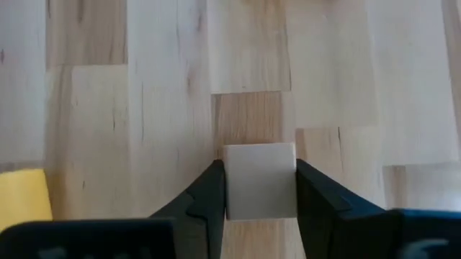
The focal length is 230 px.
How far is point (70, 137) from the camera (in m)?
0.12
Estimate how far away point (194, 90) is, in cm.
12.6
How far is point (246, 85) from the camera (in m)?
0.13
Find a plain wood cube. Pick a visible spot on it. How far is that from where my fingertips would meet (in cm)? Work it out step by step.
Where the fingertips would meet: at (256, 169), depth: about 10.9 cm
Plain wood cube: at (260, 165), depth: about 9.7 cm
Ahead = object depth - fingertip depth = 9.7 - 10.9 = -1.2 cm
Right of the fingertips: about 0.0 cm
Down from the fingertips: about -0.4 cm
Distance = sqrt(ahead^2 + right^2 + down^2) = sqrt((-1.2)^2 + 0.0^2 + (-0.4)^2) = 1.3 cm
